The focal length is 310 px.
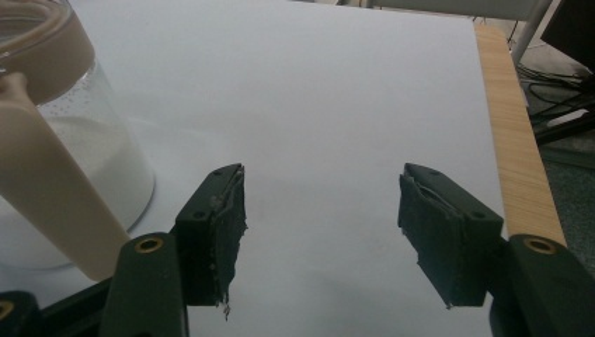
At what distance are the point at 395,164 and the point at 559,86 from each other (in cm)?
184.4

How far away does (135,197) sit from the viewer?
15.1cm

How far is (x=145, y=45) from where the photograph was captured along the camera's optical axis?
31.2 centimetres

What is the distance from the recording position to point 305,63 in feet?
0.914

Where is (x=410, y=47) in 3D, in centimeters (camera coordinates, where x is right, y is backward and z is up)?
(11.2, -30.1, 12.0)

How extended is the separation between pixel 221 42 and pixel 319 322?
0.930 ft

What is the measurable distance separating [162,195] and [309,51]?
0.201 meters

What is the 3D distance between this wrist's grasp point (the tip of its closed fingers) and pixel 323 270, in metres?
0.049

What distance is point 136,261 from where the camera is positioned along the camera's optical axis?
0.062 meters

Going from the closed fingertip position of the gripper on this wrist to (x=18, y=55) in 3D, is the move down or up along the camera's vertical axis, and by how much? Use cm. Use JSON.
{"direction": "up", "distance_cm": 4.1}

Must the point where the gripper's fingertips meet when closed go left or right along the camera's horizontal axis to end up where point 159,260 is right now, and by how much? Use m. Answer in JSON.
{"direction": "left", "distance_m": 0.037}

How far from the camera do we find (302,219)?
0.523ft

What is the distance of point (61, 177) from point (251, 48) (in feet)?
0.807

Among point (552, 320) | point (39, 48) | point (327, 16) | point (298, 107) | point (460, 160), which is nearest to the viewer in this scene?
point (552, 320)

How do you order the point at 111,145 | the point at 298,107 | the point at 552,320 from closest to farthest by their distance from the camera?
the point at 552,320
the point at 111,145
the point at 298,107

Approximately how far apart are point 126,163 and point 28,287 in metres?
0.070

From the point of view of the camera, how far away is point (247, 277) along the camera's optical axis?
0.454 feet

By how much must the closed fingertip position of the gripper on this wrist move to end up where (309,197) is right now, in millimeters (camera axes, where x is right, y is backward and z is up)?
(-2, -57, -10)

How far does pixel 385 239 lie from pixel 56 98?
5.77 inches

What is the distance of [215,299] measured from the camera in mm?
74

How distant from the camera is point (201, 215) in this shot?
7.3 cm

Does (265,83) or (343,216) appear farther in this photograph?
(265,83)

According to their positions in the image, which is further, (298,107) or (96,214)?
(298,107)

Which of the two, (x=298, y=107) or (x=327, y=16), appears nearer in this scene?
(x=298, y=107)

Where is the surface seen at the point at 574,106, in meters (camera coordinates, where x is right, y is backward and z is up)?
(1.286, -1.405, 0.288)

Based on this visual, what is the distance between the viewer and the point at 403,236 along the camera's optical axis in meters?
0.151

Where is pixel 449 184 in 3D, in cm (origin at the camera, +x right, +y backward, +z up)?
(4.2, -8.4, -0.5)
